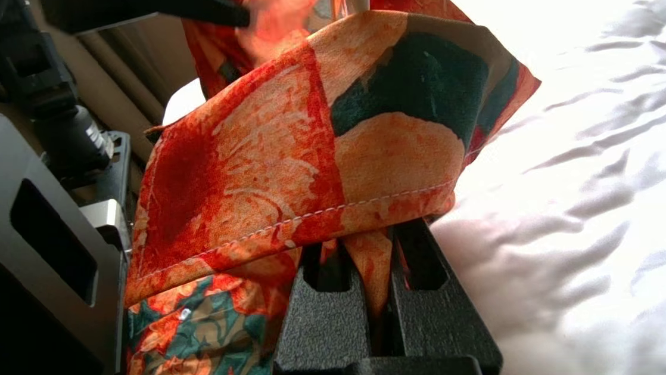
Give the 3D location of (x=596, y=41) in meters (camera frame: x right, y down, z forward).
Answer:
(0.324, -0.180, 0.471)

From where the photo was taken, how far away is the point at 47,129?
0.577 m

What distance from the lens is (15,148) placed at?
0.339m

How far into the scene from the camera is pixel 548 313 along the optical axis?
29.2 centimetres

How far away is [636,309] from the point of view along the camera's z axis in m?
0.273

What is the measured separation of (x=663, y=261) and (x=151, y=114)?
150.2 cm

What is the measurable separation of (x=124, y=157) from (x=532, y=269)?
2.103 feet

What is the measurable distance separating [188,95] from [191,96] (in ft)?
0.064

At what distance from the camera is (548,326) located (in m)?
0.286

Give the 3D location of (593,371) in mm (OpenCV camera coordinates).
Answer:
(176, 124, 258)

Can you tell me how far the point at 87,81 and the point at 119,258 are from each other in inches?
40.37

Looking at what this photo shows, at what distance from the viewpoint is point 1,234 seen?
283 millimetres

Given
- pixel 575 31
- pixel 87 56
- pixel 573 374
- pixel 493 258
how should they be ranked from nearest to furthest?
pixel 573 374, pixel 493 258, pixel 575 31, pixel 87 56

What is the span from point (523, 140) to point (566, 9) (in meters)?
0.261

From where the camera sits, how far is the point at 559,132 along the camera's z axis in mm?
400

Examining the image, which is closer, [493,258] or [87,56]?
[493,258]

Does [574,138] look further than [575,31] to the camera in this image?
No

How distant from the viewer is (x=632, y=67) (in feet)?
1.400

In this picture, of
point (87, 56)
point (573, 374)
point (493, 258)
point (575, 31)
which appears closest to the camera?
point (573, 374)

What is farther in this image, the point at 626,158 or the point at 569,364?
the point at 626,158

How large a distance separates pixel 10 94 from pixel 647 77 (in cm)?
80.7

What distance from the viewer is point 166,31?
1.346 metres

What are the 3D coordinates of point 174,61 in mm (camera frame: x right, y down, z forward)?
(-591, -469, 1407)
